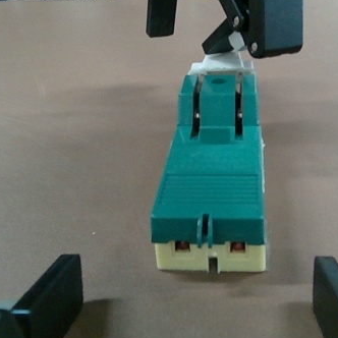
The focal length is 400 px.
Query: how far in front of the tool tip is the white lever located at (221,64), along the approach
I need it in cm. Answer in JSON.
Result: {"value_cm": 8.1}
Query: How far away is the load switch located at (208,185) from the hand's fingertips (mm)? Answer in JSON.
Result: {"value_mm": 39}
